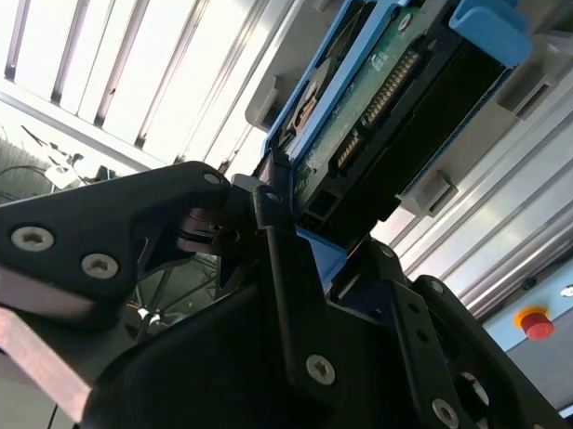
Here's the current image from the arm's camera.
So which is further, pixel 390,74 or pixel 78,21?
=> Pixel 78,21.
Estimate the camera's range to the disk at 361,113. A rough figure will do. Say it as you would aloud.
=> One hundred sixteen millimetres.
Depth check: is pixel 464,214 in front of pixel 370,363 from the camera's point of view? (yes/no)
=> No.
